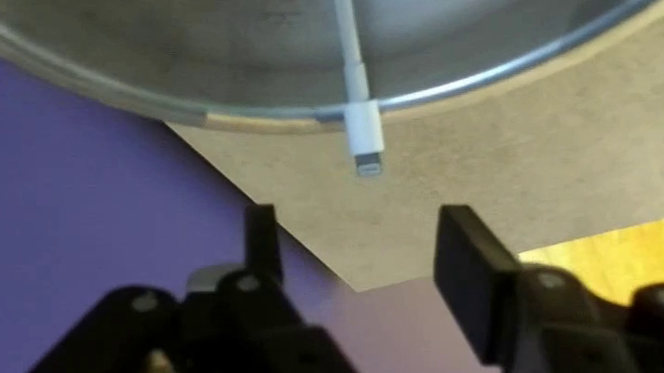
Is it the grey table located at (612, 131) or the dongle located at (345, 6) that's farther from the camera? grey table
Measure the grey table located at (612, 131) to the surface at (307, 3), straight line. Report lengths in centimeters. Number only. 21.4
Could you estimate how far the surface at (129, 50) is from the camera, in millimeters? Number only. 160
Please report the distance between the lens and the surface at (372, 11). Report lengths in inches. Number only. 7.0
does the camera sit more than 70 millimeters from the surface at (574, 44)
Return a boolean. True
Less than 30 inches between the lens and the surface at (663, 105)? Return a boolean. True
